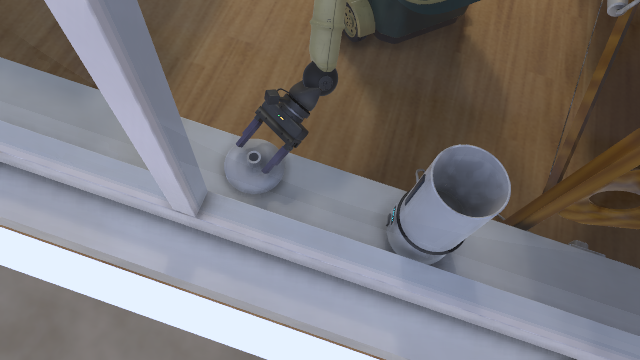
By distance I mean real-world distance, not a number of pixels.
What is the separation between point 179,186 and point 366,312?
0.463 meters

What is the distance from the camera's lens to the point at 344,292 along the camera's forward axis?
926mm

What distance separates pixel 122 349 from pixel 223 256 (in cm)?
176.4

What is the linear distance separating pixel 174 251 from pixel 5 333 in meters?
2.013

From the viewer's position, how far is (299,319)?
895 millimetres

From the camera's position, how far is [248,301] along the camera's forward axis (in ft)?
2.954

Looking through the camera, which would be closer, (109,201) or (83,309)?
(109,201)

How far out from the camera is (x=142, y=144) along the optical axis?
618 mm

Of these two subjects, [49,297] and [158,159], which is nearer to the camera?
[158,159]

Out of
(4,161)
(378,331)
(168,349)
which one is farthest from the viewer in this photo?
(168,349)

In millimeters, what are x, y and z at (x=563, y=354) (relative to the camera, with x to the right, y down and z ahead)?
(507, 363, 909)

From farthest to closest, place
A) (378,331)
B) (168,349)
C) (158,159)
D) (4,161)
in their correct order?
(168,349), (4,161), (378,331), (158,159)

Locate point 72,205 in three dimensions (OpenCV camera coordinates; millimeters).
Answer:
(-538, 55, 949)

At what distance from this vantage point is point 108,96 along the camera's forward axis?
1.698ft

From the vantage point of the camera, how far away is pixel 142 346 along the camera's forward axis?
7.609 feet

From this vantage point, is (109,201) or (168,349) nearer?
(109,201)

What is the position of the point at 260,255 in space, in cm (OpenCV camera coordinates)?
(-12.8, 16.3, 94.2)

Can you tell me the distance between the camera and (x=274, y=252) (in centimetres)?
91.7

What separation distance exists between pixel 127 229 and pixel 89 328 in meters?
1.755

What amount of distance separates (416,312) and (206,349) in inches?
68.98

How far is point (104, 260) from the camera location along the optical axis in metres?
1.042

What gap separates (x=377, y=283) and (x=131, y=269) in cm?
58.1

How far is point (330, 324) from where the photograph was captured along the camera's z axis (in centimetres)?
89.7
